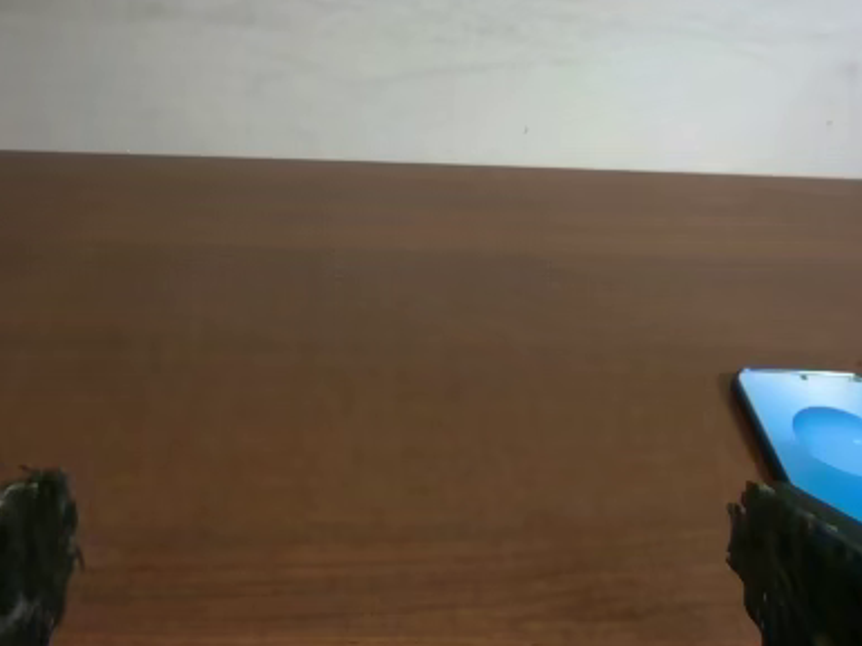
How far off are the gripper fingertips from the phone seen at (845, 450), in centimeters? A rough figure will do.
~33 cm
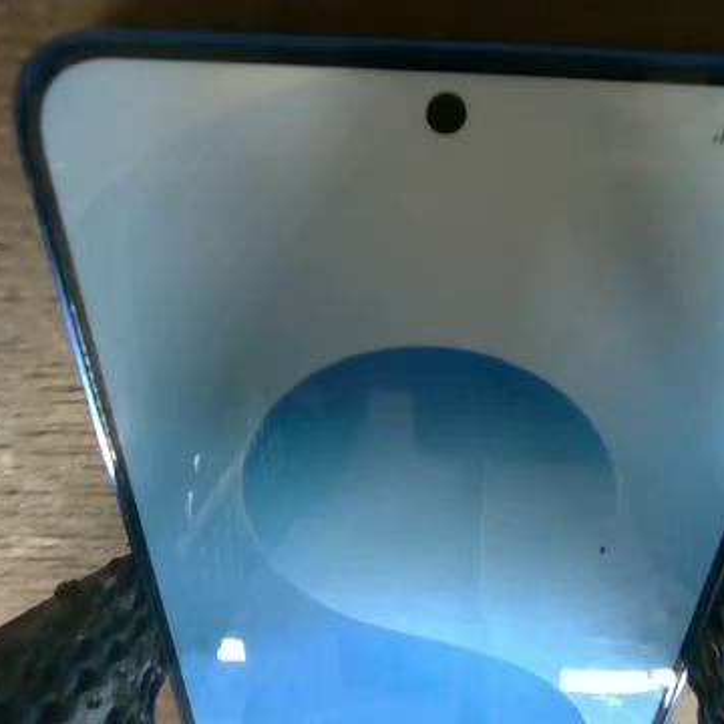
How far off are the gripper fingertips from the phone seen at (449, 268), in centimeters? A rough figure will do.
~5 cm
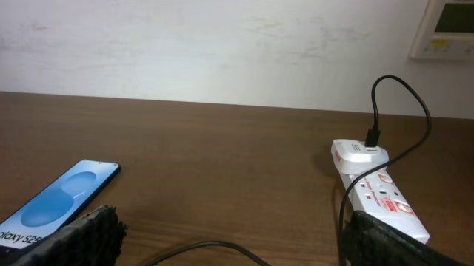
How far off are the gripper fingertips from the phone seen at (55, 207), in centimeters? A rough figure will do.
~32 cm
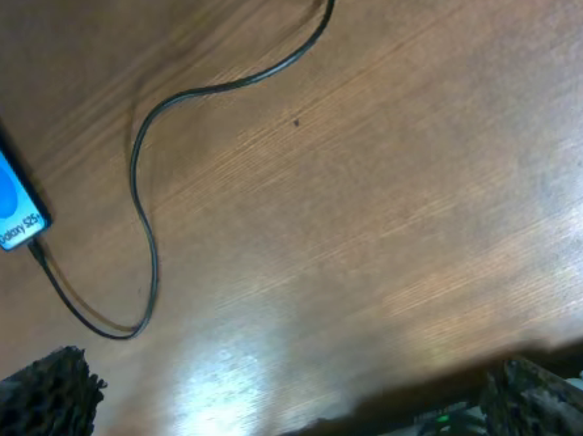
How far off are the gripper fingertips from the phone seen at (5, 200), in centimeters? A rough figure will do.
~41 cm
